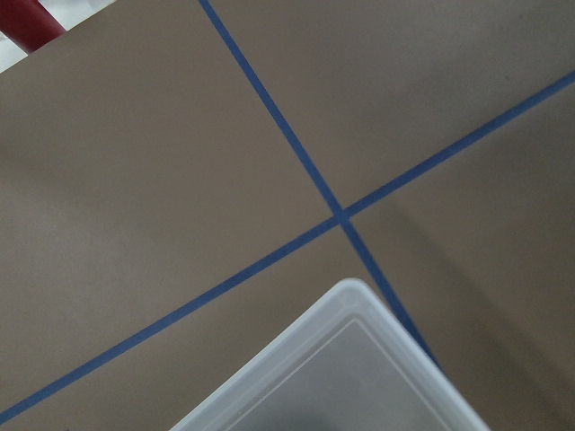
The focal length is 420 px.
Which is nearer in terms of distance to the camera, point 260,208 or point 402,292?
point 402,292

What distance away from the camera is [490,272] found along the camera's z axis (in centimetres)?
36.4

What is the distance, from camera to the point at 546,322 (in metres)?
0.344

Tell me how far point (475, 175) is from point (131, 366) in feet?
1.217

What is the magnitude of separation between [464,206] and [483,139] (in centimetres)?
7.1

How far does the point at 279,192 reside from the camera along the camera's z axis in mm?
422

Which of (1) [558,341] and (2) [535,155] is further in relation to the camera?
(2) [535,155]

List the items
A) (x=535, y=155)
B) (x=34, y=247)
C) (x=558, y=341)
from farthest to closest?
1. (x=34, y=247)
2. (x=535, y=155)
3. (x=558, y=341)

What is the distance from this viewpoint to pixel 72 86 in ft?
1.678

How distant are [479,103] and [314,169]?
17.3cm

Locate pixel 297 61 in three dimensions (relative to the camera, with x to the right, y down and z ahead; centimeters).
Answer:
(1.1, -17.3, 46.3)

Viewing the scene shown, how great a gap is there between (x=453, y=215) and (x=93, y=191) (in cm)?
37.5

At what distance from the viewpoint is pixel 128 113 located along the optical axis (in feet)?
1.588

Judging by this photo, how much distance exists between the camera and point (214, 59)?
19.08 inches

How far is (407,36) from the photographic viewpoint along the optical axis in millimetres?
446

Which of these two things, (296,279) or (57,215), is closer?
(296,279)

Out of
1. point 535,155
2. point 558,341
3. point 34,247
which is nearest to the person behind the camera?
point 558,341

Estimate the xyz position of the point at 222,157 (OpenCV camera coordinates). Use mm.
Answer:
(-70, -64, 445)

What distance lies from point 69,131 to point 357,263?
1.208 feet

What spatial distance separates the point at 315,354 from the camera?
1.207 feet

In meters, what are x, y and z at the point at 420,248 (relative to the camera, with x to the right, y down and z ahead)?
(0.121, 0.028, 0.381)

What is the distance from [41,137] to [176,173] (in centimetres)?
18.7

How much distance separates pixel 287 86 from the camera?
45.6cm
